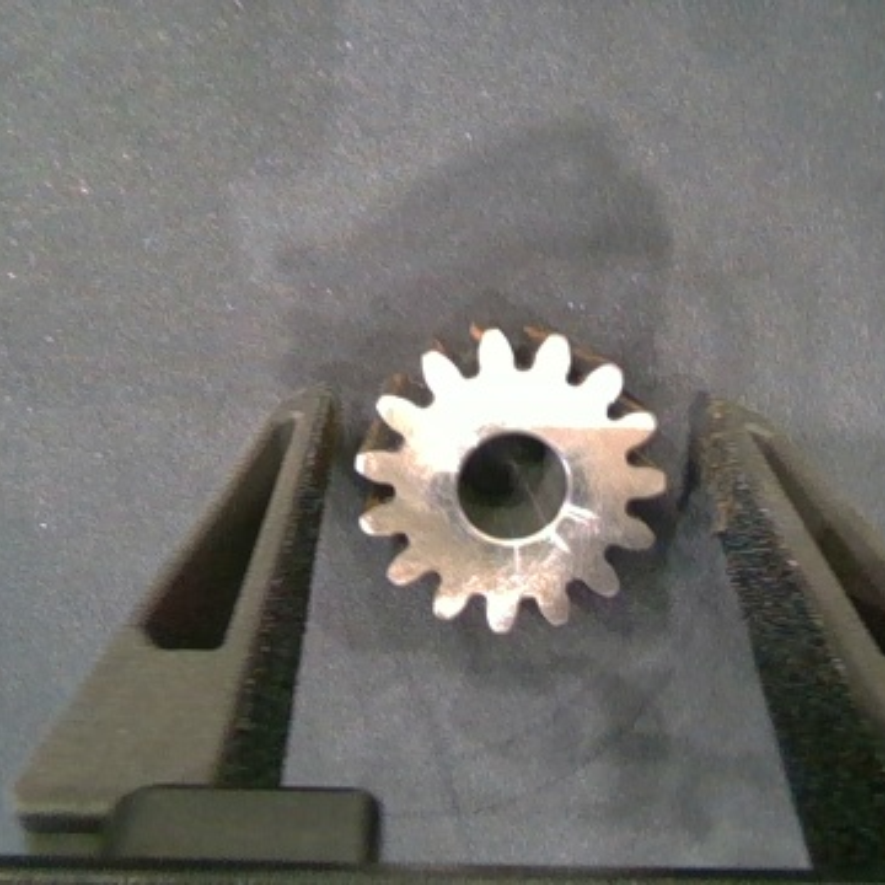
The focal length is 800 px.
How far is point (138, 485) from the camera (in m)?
0.130
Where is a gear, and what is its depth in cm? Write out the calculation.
Pixel: (512, 478)
Edges: (499, 332), (521, 599)
Apparent size = √((521 - 499)² + (599 - 332)²) = 268 px
Physical size ≈ 3.9 cm
Depth = focal length · physical size / apparent size = 800 · 3.9 / 268 = 11.6 cm
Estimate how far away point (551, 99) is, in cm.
12.0
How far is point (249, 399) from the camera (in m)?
0.127
